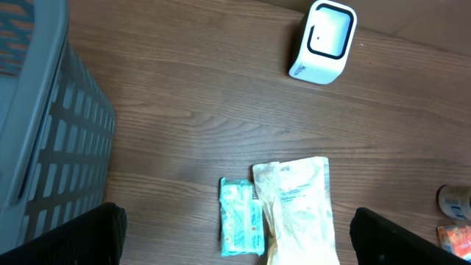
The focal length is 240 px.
Q: Looking from the gripper camera, is the dark slatted basket at [51, 140] or the teal packet the one farther from the fingertips?
A: the teal packet
Q: Pick the one closer to the gripper's fingertips: the beige pouch or the white barcode scanner?
A: the beige pouch
